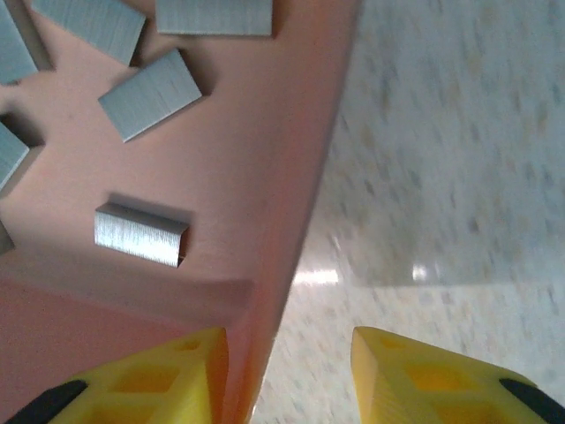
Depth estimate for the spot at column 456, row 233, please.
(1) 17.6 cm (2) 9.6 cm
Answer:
(2)
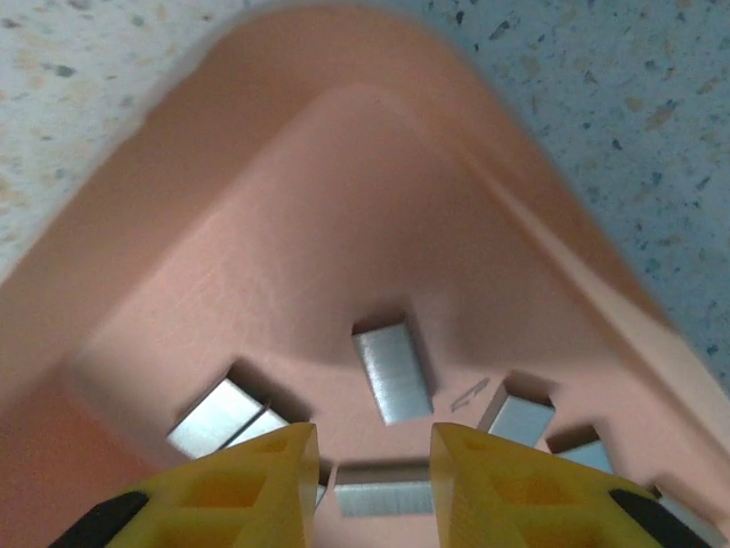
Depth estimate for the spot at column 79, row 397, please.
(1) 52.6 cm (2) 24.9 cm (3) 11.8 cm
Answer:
(3)
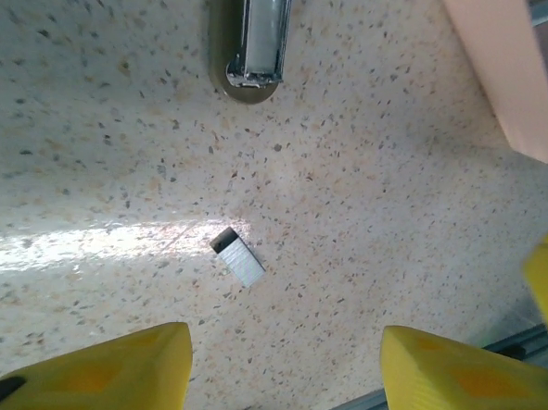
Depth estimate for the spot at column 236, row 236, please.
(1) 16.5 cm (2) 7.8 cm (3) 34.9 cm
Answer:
(1)
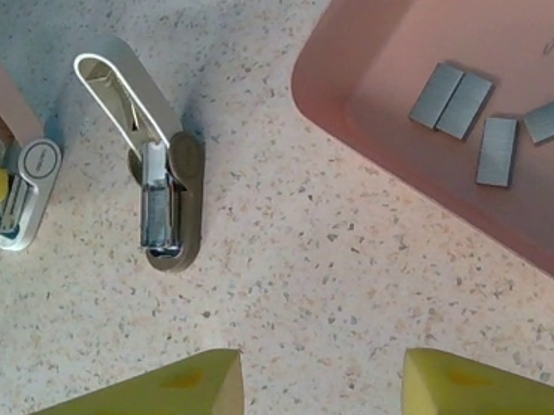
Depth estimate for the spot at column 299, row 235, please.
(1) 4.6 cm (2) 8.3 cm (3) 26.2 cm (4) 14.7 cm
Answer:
(3)
